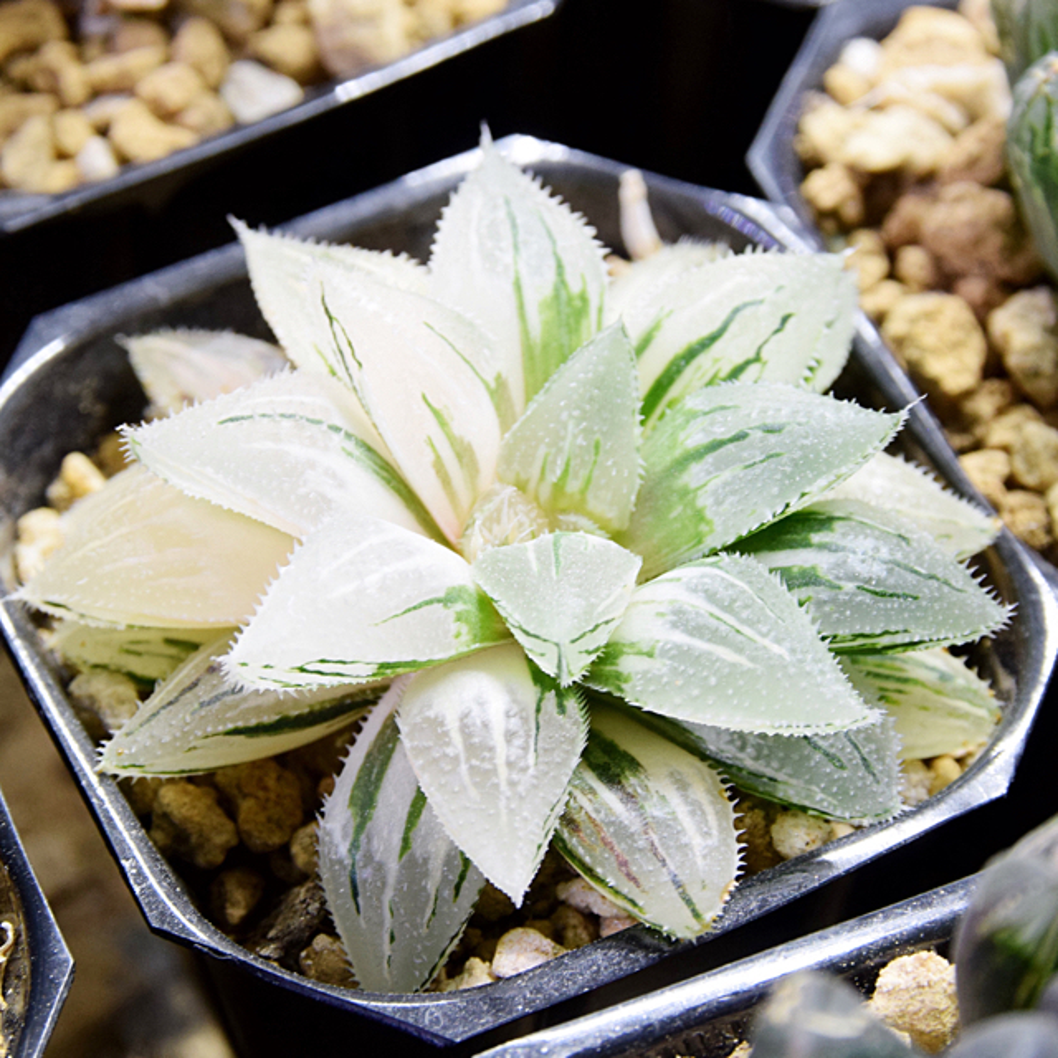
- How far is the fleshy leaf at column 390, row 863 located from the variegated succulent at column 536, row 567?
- Around 26 mm.
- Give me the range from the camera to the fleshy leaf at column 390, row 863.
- Roughly 133 mm from the viewpoint.
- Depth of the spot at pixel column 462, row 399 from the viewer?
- I'd say 136 mm.
